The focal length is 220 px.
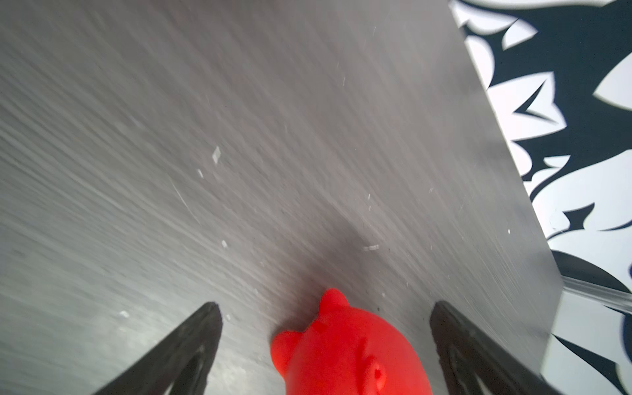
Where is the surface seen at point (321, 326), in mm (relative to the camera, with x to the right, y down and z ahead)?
(1, 93, 162)

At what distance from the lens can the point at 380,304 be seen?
26.9 centimetres

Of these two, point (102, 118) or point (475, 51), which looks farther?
point (475, 51)

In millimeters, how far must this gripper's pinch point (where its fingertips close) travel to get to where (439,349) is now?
48

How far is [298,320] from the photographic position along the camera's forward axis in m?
0.21

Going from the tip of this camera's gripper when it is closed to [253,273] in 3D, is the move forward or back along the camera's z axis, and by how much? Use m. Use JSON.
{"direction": "forward", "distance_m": 0.097}

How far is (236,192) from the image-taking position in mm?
183

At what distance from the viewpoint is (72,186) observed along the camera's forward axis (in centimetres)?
13.5

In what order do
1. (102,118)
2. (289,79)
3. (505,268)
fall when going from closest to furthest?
1. (102,118)
2. (289,79)
3. (505,268)

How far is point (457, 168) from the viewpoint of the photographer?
0.35 metres

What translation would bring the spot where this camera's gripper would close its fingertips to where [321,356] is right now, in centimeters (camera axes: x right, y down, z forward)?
(0.1, 4.8, 4.5)

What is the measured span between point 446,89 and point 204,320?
38.9 centimetres

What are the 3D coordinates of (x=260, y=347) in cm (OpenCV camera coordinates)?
(-5.3, 13.0, 19.7)

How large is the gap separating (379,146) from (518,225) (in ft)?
1.39

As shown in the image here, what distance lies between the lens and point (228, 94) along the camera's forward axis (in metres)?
0.18

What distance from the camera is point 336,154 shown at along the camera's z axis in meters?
0.23

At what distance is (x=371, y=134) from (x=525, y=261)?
1.674 ft

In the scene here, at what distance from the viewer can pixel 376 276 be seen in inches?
10.40

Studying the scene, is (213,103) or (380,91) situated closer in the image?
(213,103)

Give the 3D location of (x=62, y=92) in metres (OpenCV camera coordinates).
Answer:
(-0.155, -0.056, 0.132)

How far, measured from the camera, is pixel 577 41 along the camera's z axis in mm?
303

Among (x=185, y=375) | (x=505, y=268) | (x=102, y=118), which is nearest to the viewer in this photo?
(x=185, y=375)

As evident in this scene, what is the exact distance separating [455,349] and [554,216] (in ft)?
2.26

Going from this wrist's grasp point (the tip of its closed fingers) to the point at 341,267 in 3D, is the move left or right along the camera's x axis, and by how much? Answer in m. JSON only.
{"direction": "right", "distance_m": 0.024}

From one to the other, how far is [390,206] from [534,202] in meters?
0.50

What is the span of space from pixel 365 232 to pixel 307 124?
0.426 ft
